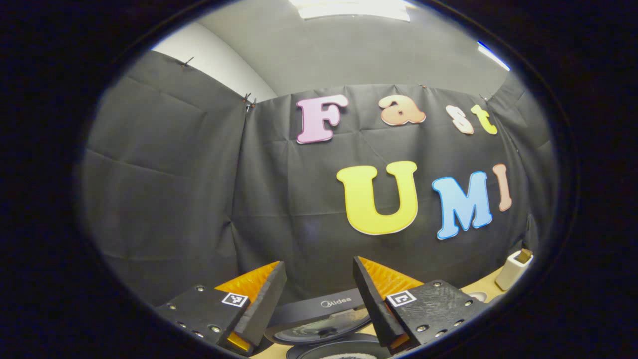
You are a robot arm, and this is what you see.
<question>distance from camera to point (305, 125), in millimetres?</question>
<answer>853 mm</answer>
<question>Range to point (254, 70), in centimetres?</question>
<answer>185.1 cm</answer>
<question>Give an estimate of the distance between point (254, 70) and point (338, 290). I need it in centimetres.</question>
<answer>313.6 cm</answer>
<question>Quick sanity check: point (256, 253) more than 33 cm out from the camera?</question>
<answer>Yes</answer>
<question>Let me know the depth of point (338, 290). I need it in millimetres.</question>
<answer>548 mm</answer>
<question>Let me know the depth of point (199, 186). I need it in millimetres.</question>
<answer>598 mm</answer>
